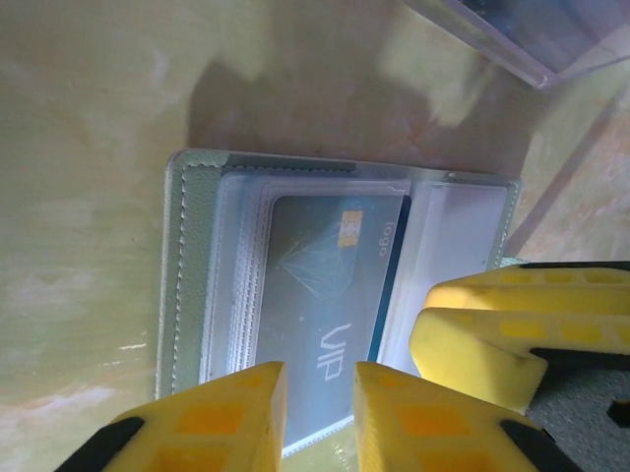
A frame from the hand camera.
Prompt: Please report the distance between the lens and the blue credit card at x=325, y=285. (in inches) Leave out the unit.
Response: 5

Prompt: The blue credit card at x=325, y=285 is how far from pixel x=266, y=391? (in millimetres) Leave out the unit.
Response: 46

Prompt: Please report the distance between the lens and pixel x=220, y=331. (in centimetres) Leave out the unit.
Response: 10

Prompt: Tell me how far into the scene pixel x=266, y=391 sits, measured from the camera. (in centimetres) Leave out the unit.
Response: 7

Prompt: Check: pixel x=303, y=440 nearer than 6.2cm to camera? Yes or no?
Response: no

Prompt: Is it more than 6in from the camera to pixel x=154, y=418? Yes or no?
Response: no

